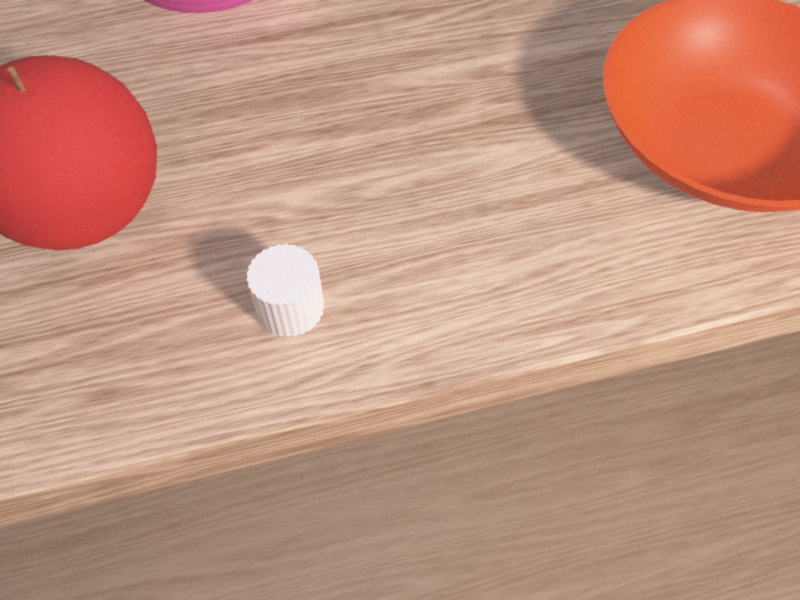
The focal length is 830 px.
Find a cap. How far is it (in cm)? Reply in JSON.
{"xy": [286, 289], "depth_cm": 31.6}
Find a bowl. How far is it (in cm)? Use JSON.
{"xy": [713, 99], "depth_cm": 39.5}
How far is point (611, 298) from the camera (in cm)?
34.4
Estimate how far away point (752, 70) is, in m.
0.398
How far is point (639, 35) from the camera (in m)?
0.385
